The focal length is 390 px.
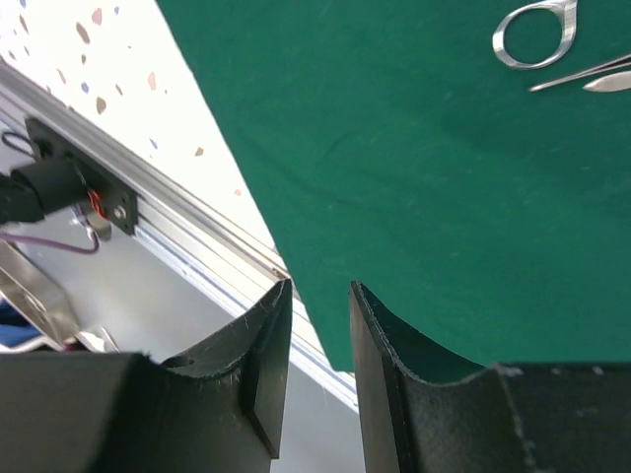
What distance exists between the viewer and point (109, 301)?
0.646 metres

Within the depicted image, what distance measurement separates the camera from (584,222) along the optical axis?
19.9 cm

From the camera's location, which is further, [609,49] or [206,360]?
[609,49]

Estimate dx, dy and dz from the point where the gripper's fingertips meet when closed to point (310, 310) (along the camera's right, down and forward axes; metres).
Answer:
(-0.011, 0.045, 0.211)

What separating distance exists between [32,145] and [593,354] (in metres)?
0.640

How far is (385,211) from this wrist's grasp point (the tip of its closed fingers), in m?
0.129

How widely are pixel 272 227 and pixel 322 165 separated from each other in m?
0.085

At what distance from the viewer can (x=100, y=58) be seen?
14.25 inches

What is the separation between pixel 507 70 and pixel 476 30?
2.5 cm

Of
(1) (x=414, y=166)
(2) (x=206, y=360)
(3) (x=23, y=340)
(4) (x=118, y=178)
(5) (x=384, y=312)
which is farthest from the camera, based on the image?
(3) (x=23, y=340)

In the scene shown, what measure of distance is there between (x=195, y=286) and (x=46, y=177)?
0.672 ft

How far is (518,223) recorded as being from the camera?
21.8cm

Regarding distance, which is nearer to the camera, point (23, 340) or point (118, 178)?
point (118, 178)

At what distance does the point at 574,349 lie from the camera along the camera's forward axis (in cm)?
23.5

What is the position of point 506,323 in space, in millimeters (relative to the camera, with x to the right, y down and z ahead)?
(120, 53, 252)

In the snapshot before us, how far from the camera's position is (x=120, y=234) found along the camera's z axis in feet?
1.664

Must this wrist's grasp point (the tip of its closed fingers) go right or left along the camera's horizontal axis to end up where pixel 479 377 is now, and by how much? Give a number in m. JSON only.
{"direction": "right", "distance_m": 0.016}

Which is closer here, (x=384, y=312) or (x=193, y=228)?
(x=384, y=312)

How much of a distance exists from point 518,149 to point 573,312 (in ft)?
0.338

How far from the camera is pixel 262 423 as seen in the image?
0.081m

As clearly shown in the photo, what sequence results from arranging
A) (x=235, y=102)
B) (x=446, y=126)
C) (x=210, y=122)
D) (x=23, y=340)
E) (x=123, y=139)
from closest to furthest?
(x=446, y=126)
(x=235, y=102)
(x=210, y=122)
(x=123, y=139)
(x=23, y=340)

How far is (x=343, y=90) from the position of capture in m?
0.239

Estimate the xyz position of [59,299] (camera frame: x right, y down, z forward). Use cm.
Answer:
(-52.1, 11.2, 75.8)

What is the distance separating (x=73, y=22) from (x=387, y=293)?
14.92 inches

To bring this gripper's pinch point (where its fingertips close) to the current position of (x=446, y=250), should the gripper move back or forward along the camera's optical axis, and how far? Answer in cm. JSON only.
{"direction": "forward", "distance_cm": 10.2}

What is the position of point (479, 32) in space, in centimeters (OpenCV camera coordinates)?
(7.6, -10.2, 18.5)

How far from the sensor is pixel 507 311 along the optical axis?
0.814 feet
